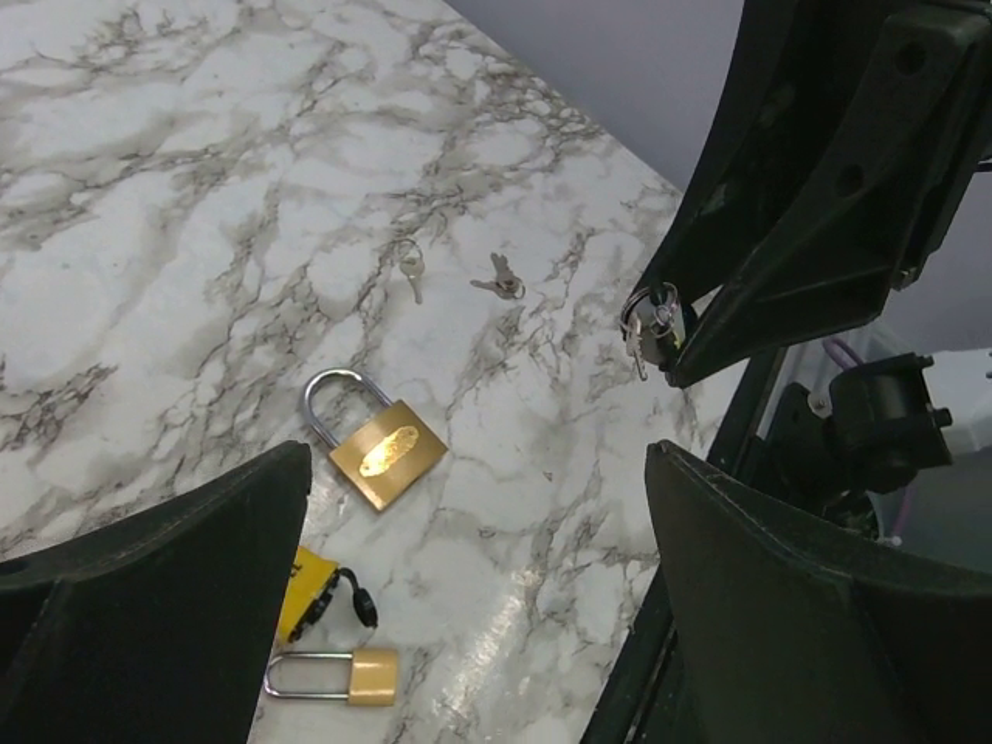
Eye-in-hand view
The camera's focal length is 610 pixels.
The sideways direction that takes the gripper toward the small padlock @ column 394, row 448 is left.
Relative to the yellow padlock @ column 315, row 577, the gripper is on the right.
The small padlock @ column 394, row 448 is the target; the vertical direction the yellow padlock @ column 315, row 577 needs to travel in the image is up.
